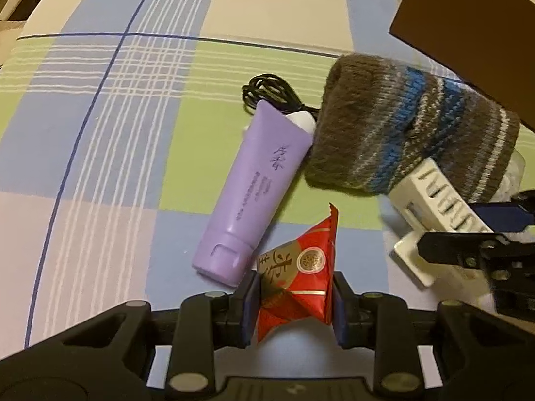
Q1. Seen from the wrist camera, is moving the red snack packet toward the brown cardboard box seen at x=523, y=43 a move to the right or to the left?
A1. Right.

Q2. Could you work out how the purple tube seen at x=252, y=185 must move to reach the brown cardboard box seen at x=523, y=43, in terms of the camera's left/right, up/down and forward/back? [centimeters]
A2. Right 24.0 cm; up 13.8 cm; forward 7.1 cm.

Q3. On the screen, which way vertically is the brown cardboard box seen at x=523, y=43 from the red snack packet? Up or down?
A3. Up.

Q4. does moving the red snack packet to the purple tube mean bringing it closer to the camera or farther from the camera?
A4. Farther.

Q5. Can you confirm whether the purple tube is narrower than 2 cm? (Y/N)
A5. N.

